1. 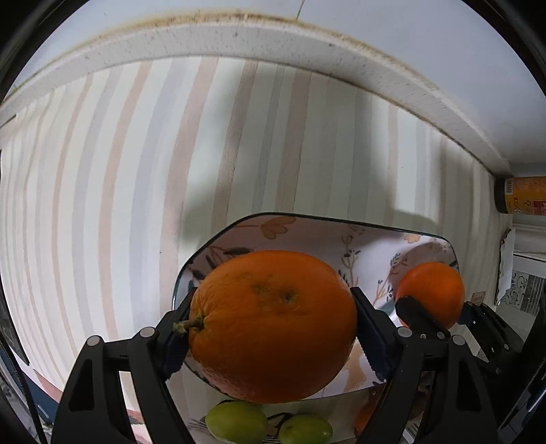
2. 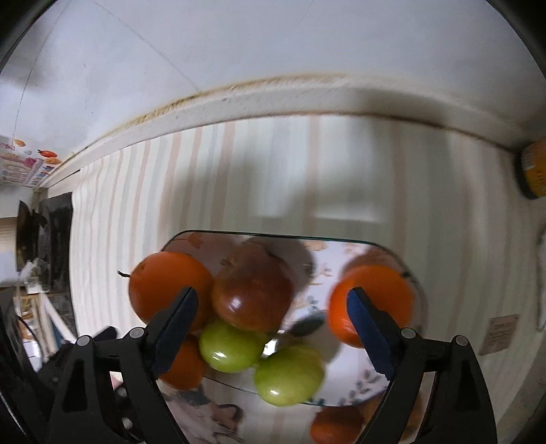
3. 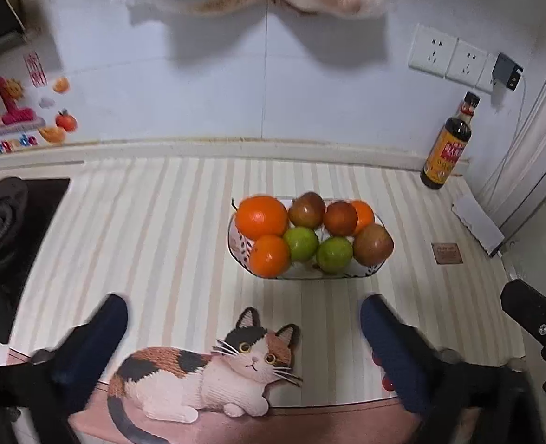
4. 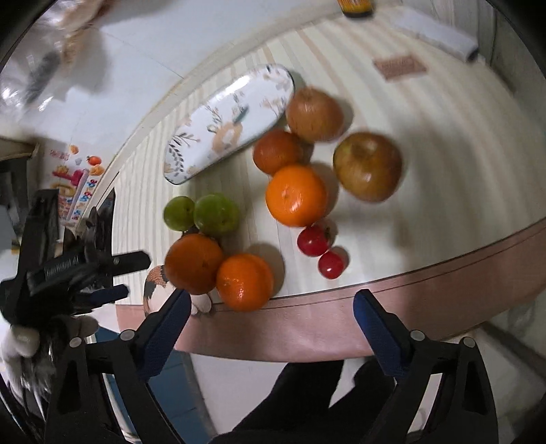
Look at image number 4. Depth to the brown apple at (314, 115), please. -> 17.4 cm
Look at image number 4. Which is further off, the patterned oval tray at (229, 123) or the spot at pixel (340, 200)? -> the patterned oval tray at (229, 123)
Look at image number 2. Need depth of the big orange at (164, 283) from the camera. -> 14.3 cm
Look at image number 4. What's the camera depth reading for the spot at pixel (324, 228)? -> 19.0 cm
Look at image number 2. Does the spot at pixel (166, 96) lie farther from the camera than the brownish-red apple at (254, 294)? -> yes
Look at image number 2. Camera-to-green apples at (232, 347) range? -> 14.2 cm
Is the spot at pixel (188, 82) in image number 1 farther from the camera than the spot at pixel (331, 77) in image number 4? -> no
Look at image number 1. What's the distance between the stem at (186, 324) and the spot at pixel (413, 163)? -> 22.2 cm
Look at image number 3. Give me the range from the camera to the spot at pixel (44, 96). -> 41.6 cm
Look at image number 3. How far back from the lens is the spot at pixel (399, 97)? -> 48.3 cm
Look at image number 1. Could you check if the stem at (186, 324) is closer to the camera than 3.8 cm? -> no
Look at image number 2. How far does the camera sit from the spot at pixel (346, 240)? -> 15.2 cm
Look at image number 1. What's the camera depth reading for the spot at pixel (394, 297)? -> 16.5 cm
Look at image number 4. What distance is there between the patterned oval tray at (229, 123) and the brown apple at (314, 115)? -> 17.0 cm
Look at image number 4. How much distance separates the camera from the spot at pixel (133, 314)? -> 39.6 cm
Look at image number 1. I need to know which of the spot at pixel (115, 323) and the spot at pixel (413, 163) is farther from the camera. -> the spot at pixel (413, 163)
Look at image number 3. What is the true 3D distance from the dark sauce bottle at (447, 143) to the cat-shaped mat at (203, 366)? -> 60.3 cm
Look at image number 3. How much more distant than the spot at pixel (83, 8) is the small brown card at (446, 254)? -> 20.1 cm
